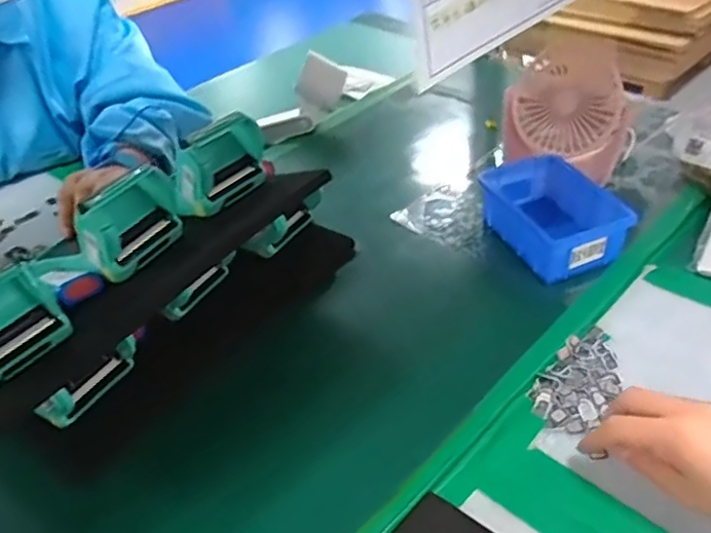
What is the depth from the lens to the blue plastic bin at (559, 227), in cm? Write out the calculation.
Edges: (504, 163), (606, 265)
Real size parallel to the image plane ≈ 14.7 cm
Apparent size = √((606 - 504)² + (265 - 163)²) = 144 px
Focal length ≈ 600 px
Depth = focal length × real size / apparent size = 600 × 14.7 / 144 = 61.2 cm
